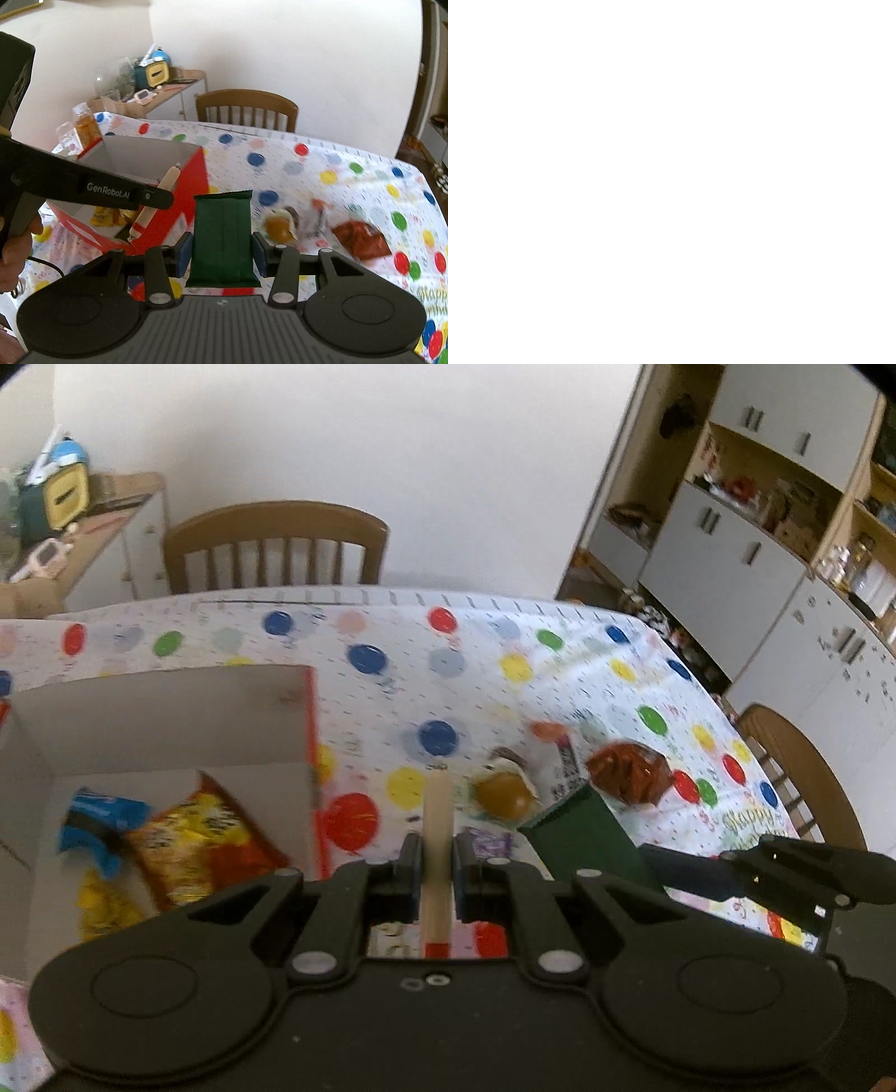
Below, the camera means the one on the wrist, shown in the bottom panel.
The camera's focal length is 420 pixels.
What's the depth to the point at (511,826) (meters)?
It's roughly 0.345 m from the lens.
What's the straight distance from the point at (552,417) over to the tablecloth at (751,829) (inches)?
Somewhere around 43.9 in.
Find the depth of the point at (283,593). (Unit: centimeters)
Maybe 49.2 cm.
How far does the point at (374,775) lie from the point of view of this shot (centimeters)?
The camera is 35.1 cm from the point at (374,775).
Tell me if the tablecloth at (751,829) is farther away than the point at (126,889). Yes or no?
yes
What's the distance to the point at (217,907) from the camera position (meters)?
Looks like 0.073 m.
